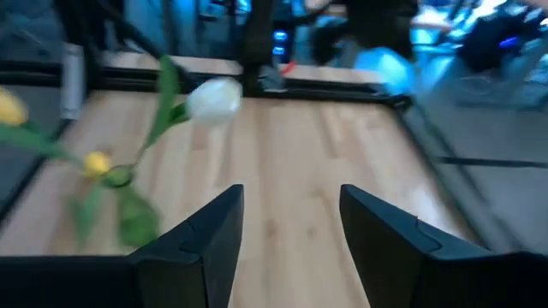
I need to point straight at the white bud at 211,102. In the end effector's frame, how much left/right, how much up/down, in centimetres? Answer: 5.1 centimetres to the left, then 2.1 centimetres up.
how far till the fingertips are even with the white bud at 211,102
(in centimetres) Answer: Roughly 8.9 centimetres.
